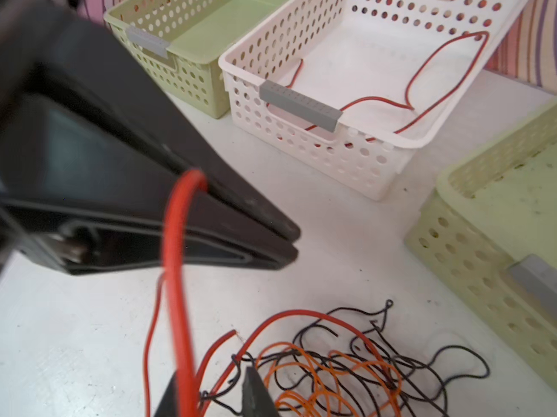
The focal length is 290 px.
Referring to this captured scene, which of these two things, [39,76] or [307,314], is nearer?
[39,76]

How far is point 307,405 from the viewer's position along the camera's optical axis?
0.702 feet

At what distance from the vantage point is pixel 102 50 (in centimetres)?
6.0

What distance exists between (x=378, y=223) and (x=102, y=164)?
0.281 metres

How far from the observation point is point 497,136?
0.819 ft

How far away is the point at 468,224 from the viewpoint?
213 mm

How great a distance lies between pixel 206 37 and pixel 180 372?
1.734 ft

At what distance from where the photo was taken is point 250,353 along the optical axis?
22.9 centimetres

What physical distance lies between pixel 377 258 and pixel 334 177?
8.9 cm

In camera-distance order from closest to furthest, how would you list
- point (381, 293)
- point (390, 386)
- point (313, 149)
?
point (390, 386)
point (381, 293)
point (313, 149)

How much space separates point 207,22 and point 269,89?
0.333 m

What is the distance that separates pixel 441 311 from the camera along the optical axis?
263 millimetres

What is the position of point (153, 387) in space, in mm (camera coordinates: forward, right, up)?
(207, -99, -134)

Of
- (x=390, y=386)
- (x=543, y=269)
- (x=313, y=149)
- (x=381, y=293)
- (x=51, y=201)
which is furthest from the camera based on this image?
(x=313, y=149)

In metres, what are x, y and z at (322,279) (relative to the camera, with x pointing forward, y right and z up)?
(0.268, 0.036, -0.060)

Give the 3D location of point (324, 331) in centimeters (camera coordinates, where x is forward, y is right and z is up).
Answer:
(24.5, 3.4, -9.4)

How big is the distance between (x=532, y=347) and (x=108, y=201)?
0.283 meters

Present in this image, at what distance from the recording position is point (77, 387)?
199 mm

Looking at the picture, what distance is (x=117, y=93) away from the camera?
60 mm

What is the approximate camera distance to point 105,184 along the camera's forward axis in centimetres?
5.4

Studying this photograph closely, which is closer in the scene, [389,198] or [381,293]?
[381,293]

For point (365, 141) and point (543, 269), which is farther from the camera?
point (365, 141)

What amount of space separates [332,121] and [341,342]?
16.9 centimetres
